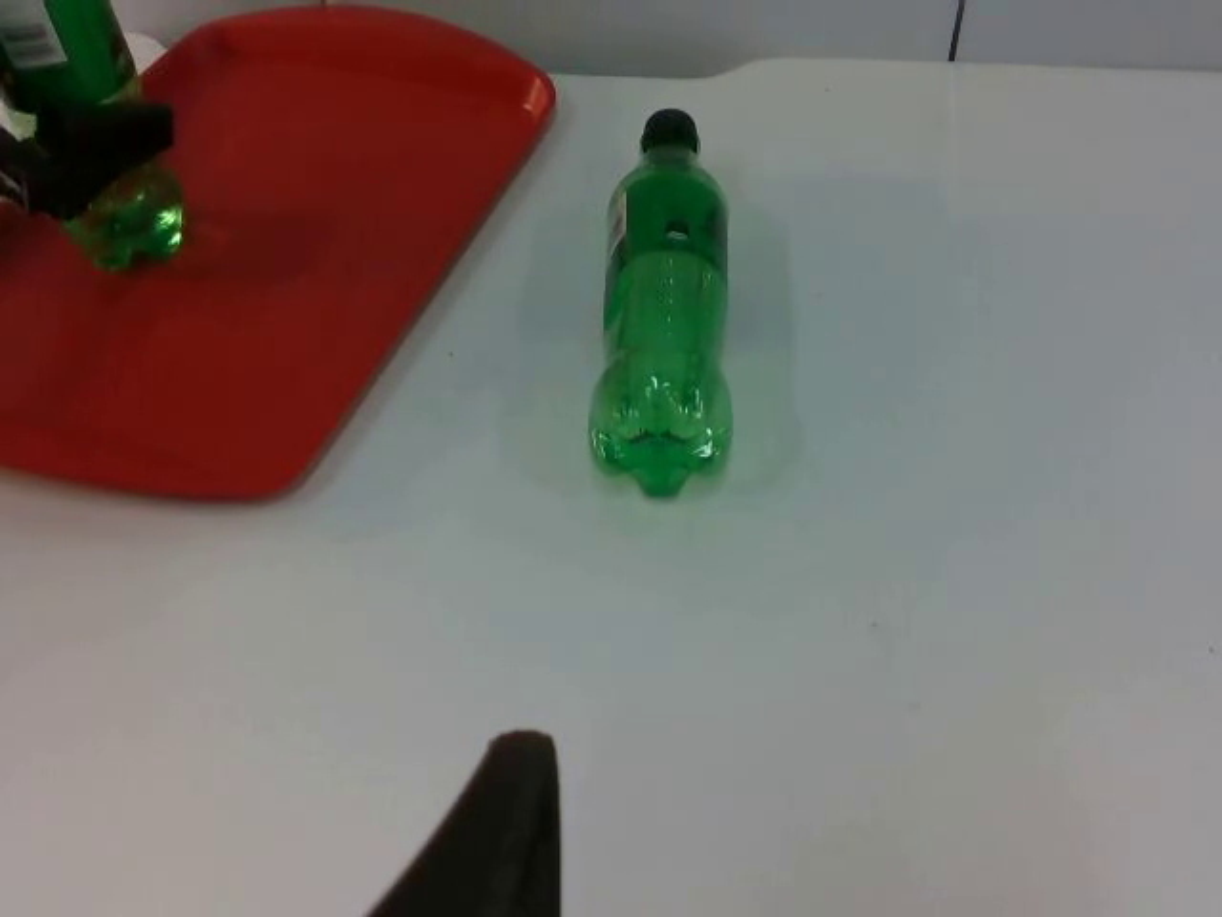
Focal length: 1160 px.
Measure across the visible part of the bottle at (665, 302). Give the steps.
Real size ~ 5.7 cm
Edge pixels: (605, 297), (725, 308)
Size in pixels = sqrt((725 - 605)**2 + (308 - 297)**2) = 121 px
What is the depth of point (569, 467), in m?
0.519
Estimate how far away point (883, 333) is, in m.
0.566
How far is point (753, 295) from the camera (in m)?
0.588
